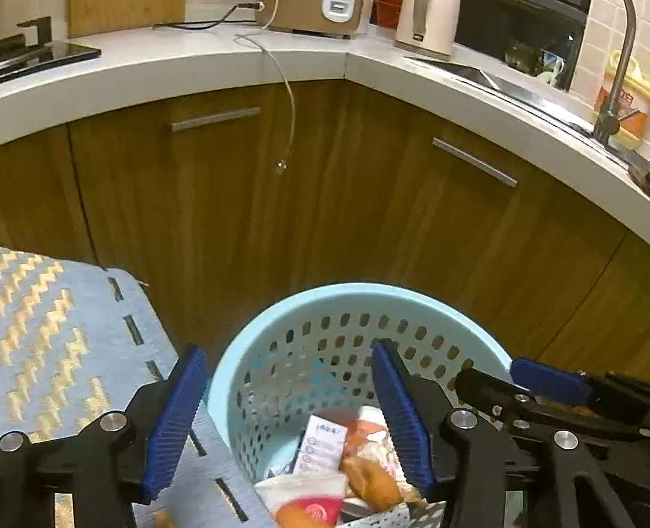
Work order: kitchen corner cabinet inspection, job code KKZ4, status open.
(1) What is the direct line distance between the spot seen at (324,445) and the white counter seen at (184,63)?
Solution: 0.491 m
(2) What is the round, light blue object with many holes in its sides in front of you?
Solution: It is a plastic basket.
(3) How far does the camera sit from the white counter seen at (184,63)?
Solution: 0.358 m
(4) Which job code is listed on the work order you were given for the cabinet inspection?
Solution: KKZ4
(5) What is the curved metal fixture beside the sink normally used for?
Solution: Dispensing water
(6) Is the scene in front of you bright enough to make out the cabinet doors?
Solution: Yes, the lighting is bright enough to see the cabinet doors clearly.
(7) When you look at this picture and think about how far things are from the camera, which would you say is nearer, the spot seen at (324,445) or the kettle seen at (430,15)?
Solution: The spot seen at (324,445)
